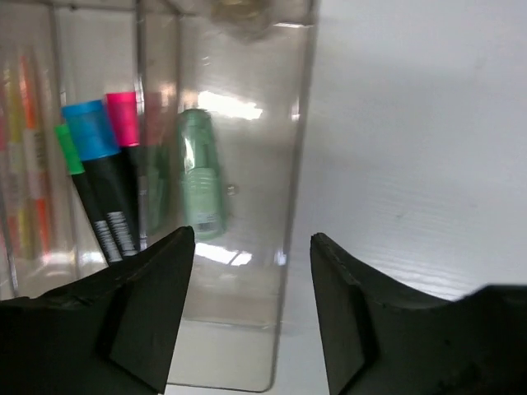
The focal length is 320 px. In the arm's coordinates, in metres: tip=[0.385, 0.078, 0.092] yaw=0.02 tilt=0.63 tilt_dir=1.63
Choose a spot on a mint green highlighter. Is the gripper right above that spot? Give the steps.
Mint green highlighter: pixel (202, 185)
Where the gripper would land: (258, 195)
Offset right in the image: about -0.038 m
Offset up in the image: about 0.008 m
Image right, in the arm's axes = (cos(yaw), sin(yaw)) = (cos(0.02), sin(0.02)) = (1.000, 0.020)
Image up, in the arm's axes = (-sin(yaw), cos(yaw)) = (-0.020, 1.000)
Move = offset right * image right + offset up * image up = -0.038 * (1.000, 0.020) + 0.008 * (-0.020, 1.000) = (-0.038, 0.007) m
Goal = tip + move = (0.385, 0.078) + (-0.038, 0.007) = (0.347, 0.085) m
Length of the move = sqrt((-0.038)^2 + 0.007^2) = 0.039 m
Lined up (within 0.02 m)? 0.039 >= 0.02, so no
